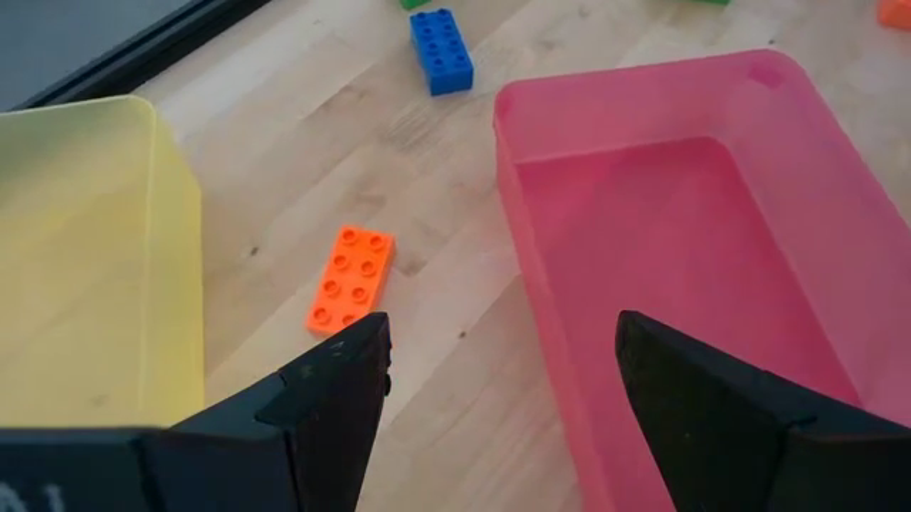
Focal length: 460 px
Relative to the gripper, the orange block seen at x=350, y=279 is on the left.
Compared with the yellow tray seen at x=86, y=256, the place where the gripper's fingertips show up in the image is lower.
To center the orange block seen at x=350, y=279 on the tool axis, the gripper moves 7cm left and 4cm down.
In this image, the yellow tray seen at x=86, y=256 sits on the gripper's left.
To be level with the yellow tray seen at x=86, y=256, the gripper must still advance 16cm.
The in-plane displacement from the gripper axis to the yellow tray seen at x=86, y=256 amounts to 24cm left and 4cm down.
